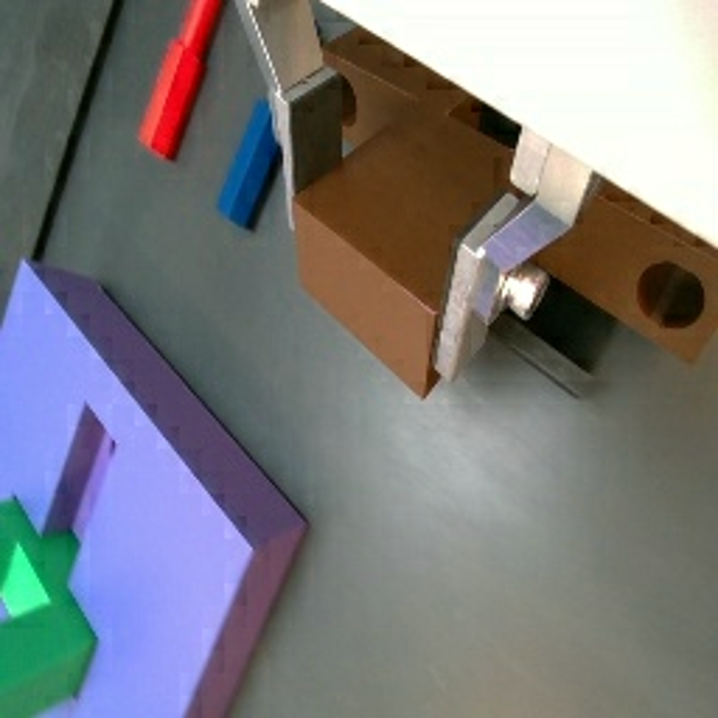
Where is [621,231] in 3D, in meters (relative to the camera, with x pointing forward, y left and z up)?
(0.159, -0.099, 0.036)

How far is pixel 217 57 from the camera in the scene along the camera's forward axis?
11.83 inches

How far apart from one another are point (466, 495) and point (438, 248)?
10.7 cm

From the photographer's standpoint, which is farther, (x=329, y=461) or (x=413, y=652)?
(x=329, y=461)

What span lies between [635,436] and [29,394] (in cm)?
34.4

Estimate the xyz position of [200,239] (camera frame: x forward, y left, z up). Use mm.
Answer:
(298, 102, 62)

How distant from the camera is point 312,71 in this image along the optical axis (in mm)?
153

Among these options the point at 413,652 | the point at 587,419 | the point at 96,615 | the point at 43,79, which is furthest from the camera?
the point at 43,79

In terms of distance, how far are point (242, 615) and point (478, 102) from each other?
22.3 cm

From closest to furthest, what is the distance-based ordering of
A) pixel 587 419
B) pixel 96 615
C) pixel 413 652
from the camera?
pixel 587 419 → pixel 413 652 → pixel 96 615

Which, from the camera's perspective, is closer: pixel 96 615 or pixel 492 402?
pixel 492 402

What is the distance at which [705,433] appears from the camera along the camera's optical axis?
17.7cm

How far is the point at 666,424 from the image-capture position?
183mm

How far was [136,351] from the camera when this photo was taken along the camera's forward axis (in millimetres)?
283

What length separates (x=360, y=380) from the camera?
24.3 cm

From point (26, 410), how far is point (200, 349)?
0.12m

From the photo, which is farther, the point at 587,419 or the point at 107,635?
the point at 107,635

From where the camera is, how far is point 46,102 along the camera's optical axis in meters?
0.34

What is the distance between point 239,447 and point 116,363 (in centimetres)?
8.2

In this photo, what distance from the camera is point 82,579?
0.25m

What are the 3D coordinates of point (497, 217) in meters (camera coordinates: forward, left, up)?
(0.114, -0.038, 0.028)

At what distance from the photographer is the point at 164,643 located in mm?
223

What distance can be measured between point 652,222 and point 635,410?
0.215 ft
